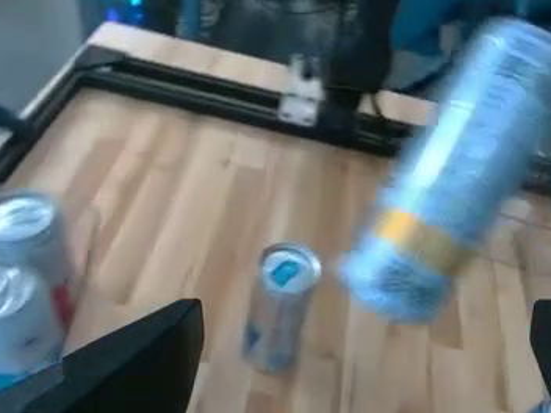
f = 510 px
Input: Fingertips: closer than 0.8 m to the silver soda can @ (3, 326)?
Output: yes
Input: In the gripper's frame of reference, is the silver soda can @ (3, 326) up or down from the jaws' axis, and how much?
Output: 0.118 m down
